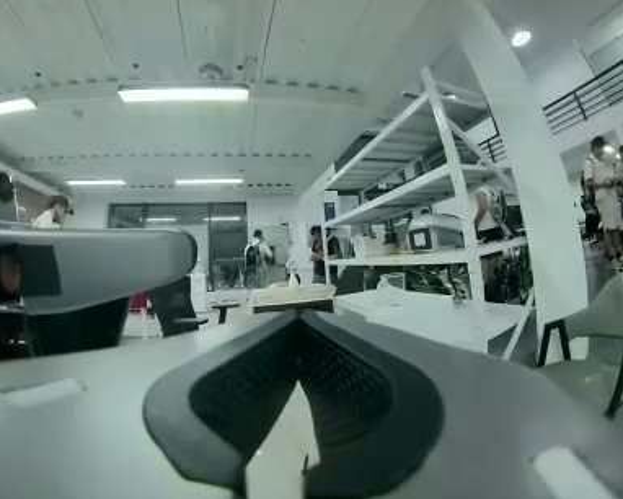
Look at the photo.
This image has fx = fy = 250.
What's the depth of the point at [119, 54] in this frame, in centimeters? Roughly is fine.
about 136 centimeters

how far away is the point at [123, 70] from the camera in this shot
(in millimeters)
about 1557 millimeters

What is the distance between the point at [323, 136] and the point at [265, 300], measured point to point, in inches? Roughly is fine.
about 102 inches

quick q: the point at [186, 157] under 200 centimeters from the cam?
no

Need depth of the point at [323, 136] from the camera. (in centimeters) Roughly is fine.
about 348 centimeters

